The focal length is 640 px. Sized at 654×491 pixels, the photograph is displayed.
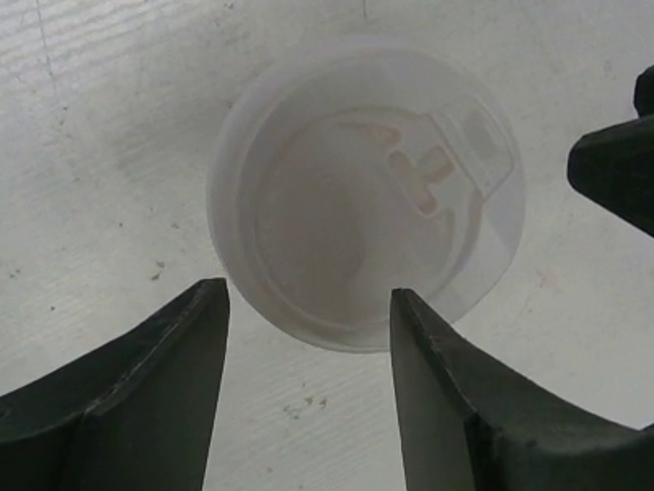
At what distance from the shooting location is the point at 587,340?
35.5 cm

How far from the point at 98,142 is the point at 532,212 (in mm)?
208

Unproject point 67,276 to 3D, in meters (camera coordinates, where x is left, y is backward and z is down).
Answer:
(0.114, -0.282, 0.014)

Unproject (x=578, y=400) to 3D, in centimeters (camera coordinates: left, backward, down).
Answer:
(-14.4, -36.8, 8.8)

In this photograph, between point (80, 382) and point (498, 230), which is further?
point (498, 230)

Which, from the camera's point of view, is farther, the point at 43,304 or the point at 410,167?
the point at 43,304

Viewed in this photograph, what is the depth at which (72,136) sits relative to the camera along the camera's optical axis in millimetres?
264

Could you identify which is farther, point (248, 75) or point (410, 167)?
point (248, 75)

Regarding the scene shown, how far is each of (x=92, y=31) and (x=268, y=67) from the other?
72mm

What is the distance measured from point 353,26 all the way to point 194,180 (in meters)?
0.095

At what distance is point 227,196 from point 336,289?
0.038m

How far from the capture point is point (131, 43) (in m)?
0.257

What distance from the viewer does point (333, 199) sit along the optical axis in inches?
6.57

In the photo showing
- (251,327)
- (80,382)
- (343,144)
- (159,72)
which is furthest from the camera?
(251,327)

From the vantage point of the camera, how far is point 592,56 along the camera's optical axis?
30.0 cm

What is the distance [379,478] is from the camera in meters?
0.356

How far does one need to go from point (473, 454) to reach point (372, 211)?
0.361 feet

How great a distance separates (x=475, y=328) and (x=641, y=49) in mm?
160

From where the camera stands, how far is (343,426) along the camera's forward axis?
1.114ft

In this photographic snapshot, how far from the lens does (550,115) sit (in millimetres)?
306

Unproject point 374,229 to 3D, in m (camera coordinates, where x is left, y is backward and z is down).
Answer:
(-0.013, -0.171, -0.004)

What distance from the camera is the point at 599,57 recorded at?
30.1cm

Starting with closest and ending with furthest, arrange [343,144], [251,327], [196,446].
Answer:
[196,446] < [343,144] < [251,327]
